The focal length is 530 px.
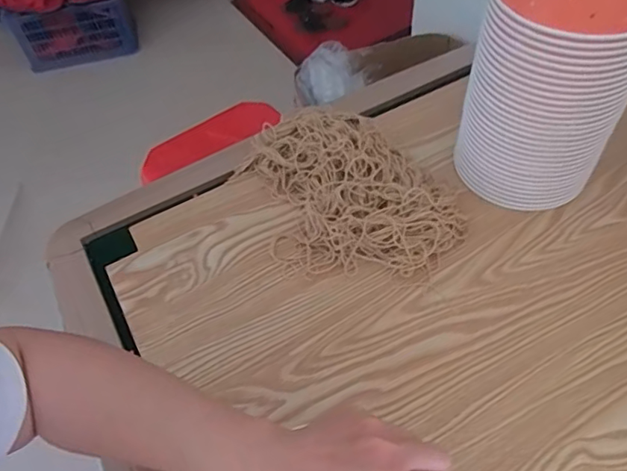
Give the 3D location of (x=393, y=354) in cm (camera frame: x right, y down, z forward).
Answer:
(8.1, 12.0, 53.4)

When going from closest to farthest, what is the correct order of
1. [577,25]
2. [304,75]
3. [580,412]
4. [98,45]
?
[577,25] → [580,412] → [304,75] → [98,45]

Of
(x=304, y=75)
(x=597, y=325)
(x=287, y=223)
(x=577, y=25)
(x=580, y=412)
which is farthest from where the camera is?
(x=304, y=75)

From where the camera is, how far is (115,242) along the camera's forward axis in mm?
652

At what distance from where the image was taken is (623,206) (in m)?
0.624

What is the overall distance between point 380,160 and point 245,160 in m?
0.182

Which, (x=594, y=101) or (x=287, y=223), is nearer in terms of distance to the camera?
(x=594, y=101)

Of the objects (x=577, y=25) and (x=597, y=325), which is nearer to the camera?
(x=577, y=25)

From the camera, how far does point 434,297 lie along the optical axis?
1.865ft

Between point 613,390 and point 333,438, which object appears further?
point 613,390

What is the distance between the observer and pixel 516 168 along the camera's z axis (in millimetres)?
594

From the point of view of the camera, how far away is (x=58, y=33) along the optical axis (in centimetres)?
212.4

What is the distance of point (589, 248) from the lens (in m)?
0.589

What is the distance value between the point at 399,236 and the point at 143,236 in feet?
1.021

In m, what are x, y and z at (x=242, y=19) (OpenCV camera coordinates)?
(-0.333, -1.021, 2.488)

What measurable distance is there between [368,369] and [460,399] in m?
0.092

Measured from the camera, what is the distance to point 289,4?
7.520 feet

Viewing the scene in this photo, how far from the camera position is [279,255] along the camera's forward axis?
0.609 meters

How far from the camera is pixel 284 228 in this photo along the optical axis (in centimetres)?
63.5

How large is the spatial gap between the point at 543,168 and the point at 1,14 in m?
2.296

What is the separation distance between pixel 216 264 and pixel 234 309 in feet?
0.205

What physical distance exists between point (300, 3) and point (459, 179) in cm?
189.6

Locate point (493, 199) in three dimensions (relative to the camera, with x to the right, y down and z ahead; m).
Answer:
(0.218, -0.043, 0.637)
